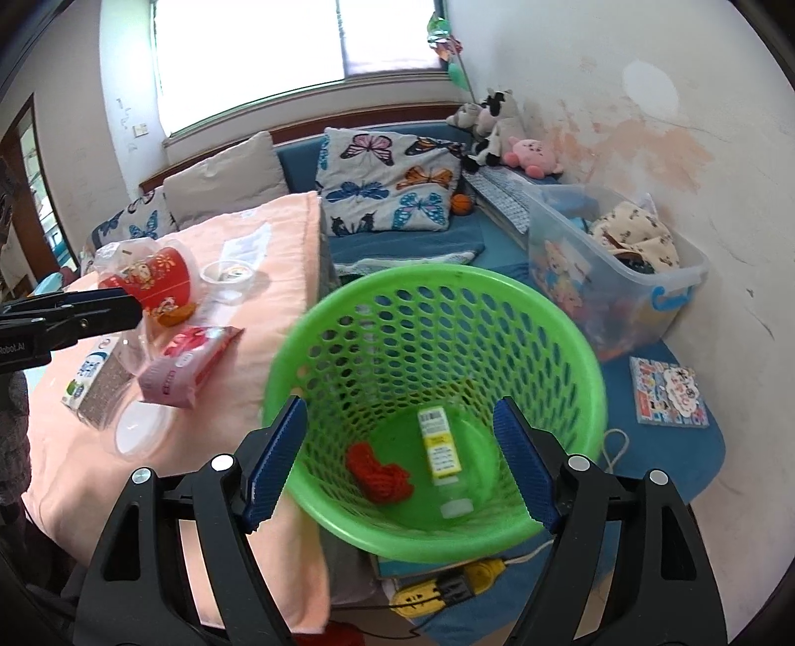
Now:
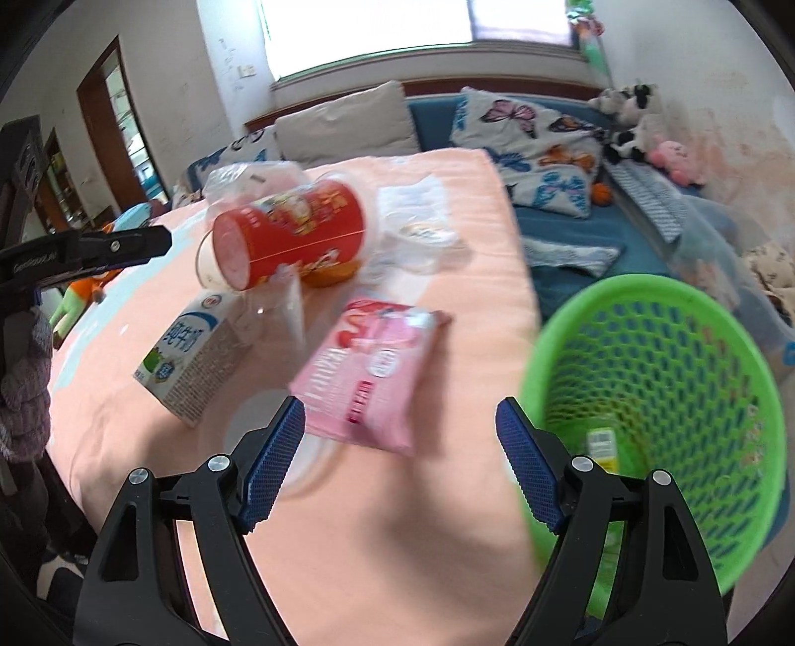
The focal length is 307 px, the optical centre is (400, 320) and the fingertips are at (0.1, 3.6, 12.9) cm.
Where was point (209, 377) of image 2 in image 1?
[105, 394]
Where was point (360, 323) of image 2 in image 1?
[179, 341]
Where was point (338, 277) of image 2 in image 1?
[182, 316]
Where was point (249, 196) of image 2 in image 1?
[123, 265]
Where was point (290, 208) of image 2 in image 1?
[138, 273]
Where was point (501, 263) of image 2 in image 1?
[288, 285]
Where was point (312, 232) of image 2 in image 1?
[153, 287]
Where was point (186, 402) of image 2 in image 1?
[93, 410]
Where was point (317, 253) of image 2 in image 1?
[158, 301]
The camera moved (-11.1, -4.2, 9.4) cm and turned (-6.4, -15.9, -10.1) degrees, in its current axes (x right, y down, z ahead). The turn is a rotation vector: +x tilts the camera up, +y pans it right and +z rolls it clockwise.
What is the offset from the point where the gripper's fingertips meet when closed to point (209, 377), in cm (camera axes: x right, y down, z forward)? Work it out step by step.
In image 1: (105, 394)
Lens distortion: large, but it has little effect on this depth
Without the rotation = (105, 394) rotated by (6.4, 15.9, 10.1) degrees = (235, 313)
Shift in y = 313 - 377 = -64 px
Pixels from centre = 313 - 320 = -7 px
Depth = (focal length * move down - pixels from centre * move ahead) / shift = (307 * (-4.2) - (-7) * 9.4) / (-64) = (-1289.4 - (-65.8)) / (-64) = -1223.6 / (-64) = 19.1 cm
Right of the camera ~ -14.0 cm
Down from the camera ~ 4.2 cm
Offset = (right, down, depth) - fingertips = (-14.0, 4.2, 19.1) - (0.1, 3.6, 12.9) = (-14.1, 0.6, 6.2) cm
Would the fingertips close on that exact spot? no
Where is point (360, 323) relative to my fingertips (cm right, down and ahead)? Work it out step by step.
In image 1: (179, 341)
Lens distortion: too large to triangulate
Depth ~ 18.9 cm
Right of the camera = (x - centre x) * depth / focal length = (360 - 400) * 18.9 / 307 = -2.5 cm
Down from the camera = (y - centre y) * depth / focal length = (323 - 320) * 18.9 / 307 = 0.2 cm
Offset = (right, down, depth) - fingertips = (-2.5, 0.2, 18.9) - (0.1, 3.6, 12.9) = (-2.6, -3.4, 6.0) cm
Would the fingertips close on that exact spot? no
